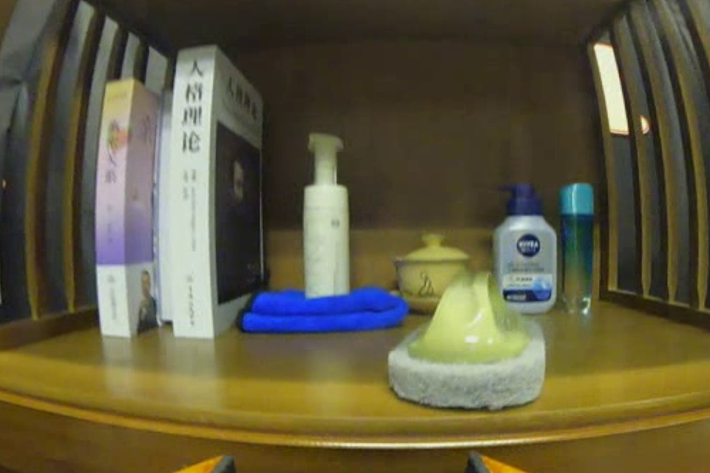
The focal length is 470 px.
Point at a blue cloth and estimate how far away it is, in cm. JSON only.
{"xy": [367, 310], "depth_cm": 37.9}
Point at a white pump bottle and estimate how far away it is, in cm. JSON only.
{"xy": [328, 196], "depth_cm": 42.8}
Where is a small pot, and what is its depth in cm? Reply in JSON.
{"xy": [429, 267], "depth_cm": 42.9}
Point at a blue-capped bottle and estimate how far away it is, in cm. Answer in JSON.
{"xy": [524, 264], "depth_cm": 42.1}
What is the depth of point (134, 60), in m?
0.435
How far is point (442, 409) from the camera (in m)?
0.194
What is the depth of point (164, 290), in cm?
37.6
